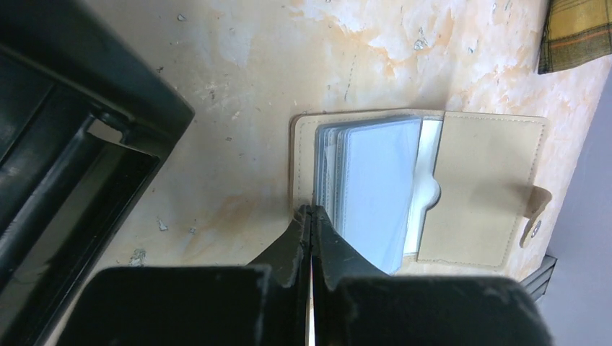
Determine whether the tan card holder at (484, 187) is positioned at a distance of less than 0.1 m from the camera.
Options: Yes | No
No
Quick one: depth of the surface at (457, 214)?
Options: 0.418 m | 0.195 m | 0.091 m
0.195 m
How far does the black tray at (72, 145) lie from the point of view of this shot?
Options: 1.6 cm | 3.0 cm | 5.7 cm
5.7 cm
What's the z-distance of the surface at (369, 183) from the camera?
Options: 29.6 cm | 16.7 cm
16.7 cm
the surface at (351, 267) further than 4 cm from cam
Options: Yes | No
Yes
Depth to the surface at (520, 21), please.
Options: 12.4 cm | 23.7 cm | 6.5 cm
23.7 cm
